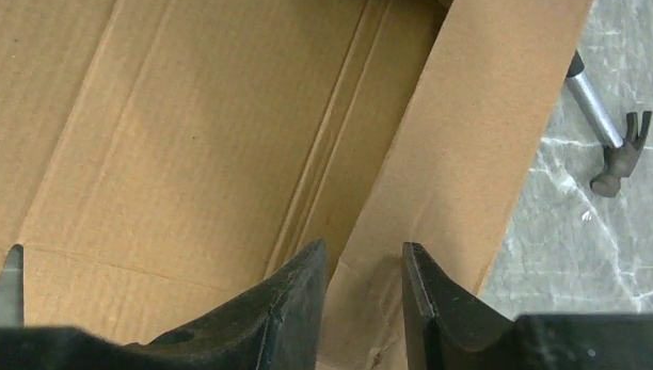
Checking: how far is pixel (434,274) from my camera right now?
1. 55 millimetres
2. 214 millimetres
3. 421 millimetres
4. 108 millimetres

4.

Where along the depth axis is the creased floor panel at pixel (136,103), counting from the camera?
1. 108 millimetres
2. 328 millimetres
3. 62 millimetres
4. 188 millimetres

4.

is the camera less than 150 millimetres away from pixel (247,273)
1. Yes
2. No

2.

